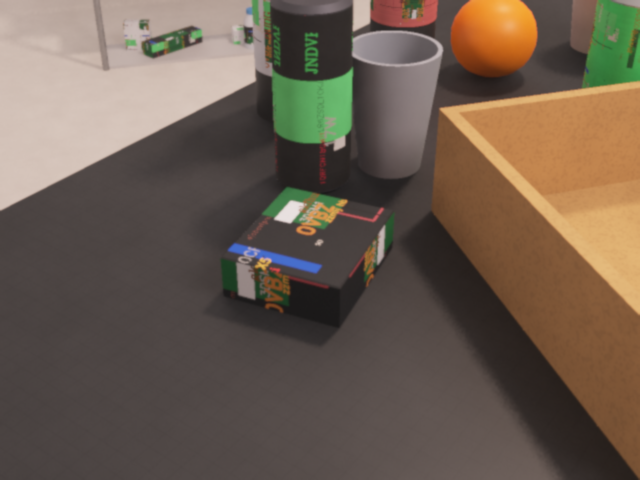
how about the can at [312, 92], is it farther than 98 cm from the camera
Nope.

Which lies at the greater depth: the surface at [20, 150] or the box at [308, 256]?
surface at [20, 150]

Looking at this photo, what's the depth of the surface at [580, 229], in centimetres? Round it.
56

